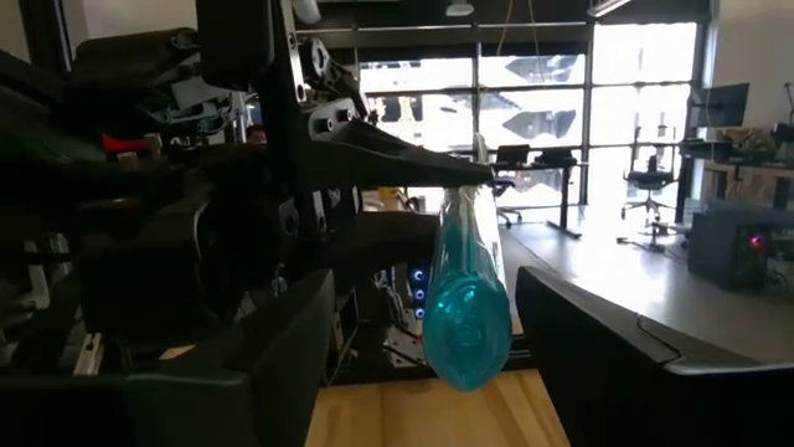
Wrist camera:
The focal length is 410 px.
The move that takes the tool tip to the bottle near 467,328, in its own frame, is 6 mm right, 1 mm down and 17 mm back.
